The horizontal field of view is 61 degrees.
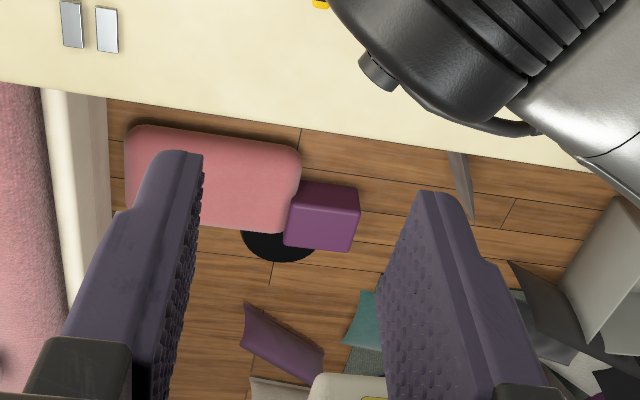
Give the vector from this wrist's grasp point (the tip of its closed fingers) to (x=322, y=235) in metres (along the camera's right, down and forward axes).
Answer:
(0.013, 0.103, 1.564)

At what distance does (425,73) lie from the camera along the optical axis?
0.139 metres

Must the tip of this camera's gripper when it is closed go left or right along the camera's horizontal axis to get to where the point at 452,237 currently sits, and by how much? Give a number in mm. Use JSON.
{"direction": "right", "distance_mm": 32}

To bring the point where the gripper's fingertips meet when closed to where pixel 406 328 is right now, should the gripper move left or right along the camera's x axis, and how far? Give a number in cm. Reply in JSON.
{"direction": "right", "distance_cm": 2.4}

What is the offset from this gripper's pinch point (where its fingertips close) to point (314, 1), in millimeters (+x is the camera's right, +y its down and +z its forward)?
(2, -135, 216)

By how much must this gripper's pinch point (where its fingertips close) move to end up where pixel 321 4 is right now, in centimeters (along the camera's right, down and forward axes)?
(0.6, -13.4, 21.8)

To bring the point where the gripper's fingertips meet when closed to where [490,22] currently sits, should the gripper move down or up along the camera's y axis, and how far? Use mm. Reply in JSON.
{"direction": "up", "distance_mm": 51}

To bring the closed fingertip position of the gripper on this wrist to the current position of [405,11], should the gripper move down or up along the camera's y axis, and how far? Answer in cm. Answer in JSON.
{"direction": "up", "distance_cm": 5.5}

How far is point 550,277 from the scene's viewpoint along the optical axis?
2.062m

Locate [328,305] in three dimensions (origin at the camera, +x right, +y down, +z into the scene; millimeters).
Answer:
(33, 413, 2118)

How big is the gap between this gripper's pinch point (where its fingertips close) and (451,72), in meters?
0.057

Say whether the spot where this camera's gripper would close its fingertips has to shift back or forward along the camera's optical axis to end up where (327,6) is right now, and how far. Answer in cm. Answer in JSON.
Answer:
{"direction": "forward", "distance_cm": 21.9}

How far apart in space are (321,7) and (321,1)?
1.0cm

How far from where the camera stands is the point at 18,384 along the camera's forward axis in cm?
146.9

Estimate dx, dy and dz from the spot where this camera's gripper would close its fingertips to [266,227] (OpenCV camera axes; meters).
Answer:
(-0.162, 0.078, 1.562)

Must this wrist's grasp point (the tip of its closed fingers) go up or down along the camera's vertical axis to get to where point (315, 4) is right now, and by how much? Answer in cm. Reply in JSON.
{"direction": "up", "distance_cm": 13.4}

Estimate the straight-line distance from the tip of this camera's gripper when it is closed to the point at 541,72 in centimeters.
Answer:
9.2

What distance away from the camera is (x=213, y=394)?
8.127 ft
